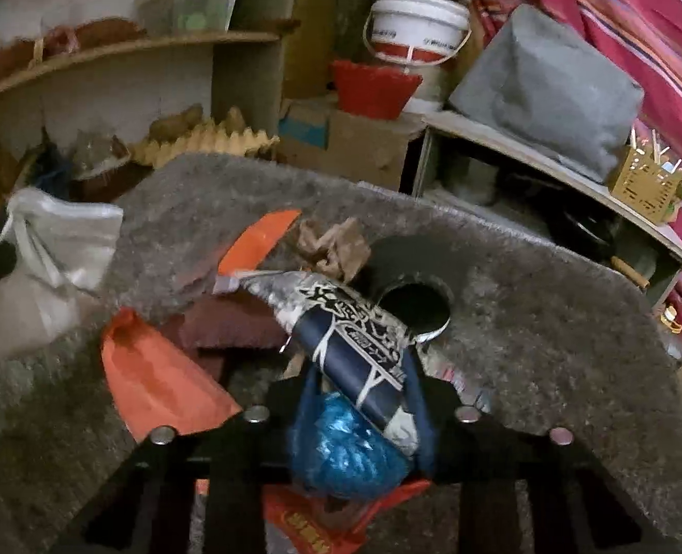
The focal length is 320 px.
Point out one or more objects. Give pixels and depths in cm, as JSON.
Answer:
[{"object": "black-and-white printed wrapper", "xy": [343, 324], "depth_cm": 11.5}]

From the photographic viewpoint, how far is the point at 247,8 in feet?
1.81

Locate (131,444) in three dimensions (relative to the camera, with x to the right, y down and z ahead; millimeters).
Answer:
(-125, 98, 138)

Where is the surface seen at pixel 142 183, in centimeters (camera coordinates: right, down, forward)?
(-27.9, -12.8, 36.8)

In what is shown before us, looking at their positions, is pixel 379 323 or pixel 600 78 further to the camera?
pixel 600 78

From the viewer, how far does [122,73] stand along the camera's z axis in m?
0.50

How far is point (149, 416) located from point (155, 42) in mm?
546

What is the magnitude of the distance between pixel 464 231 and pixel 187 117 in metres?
0.72

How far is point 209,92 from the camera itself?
0.76m

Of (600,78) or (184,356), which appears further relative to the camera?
(600,78)

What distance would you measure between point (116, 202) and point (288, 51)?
0.55 metres

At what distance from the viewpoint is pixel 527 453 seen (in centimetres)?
6.1

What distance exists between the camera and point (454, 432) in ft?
0.23

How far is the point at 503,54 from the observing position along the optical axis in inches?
23.37

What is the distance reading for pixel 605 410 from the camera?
0.18 m

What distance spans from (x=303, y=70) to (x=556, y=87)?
2.092ft

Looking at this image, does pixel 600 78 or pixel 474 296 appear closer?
pixel 474 296

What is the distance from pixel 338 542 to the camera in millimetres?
91
